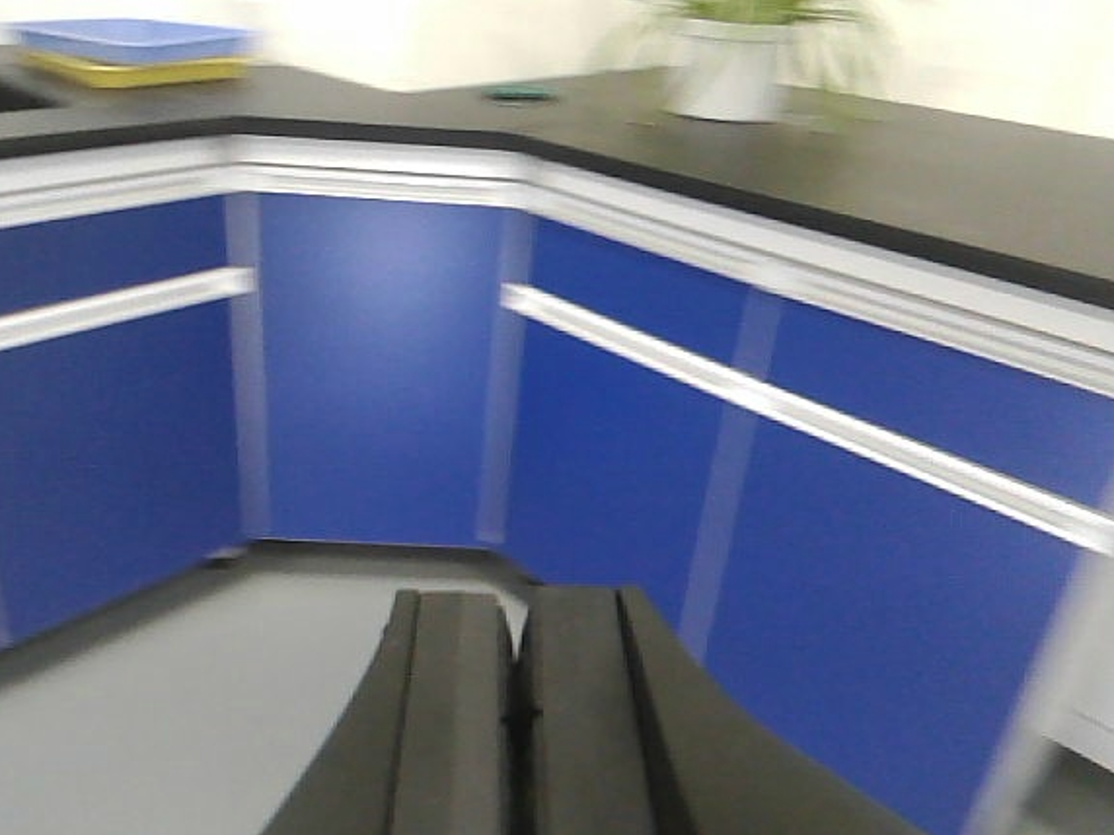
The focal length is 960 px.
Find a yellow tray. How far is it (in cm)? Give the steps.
Pixel: (215, 69)
Edge pixels: (41, 69), (240, 74)
Span in pixels = sqrt((240 - 41)^2 + (74 - 69)^2) = 199 px
Physical span: about 28.6 cm
Distance from the camera = focal length * physical span / span in pixels = 960 * 28.6 / 199 = 138.0 cm
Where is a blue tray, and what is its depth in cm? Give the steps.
Pixel: (98, 39)
Edge pixels: (20, 40), (250, 40)
Span in pixels = 250 - 20 = 230 px
Physical span: about 33.7 cm
Distance from the camera = focal length * physical span / span in pixels = 960 * 33.7 / 230 = 140.7 cm
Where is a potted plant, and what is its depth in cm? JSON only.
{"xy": [748, 20], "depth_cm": 127.7}
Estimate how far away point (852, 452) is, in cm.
106.7
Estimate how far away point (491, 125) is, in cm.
127.7
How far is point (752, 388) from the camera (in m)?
1.13
